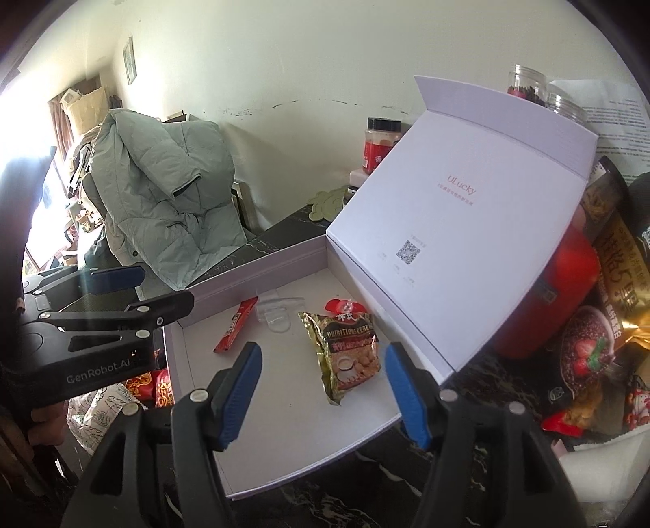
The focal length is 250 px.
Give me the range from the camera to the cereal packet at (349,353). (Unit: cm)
I'd say 21.7 centimetres.
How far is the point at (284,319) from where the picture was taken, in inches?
It's 11.5 inches away.
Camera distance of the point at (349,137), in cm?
The camera is 46.1 centimetres from the point at (349,137).
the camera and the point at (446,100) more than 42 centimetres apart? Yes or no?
No.
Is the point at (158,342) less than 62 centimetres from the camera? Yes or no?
Yes.
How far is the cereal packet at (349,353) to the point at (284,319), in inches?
About 4.1 inches.
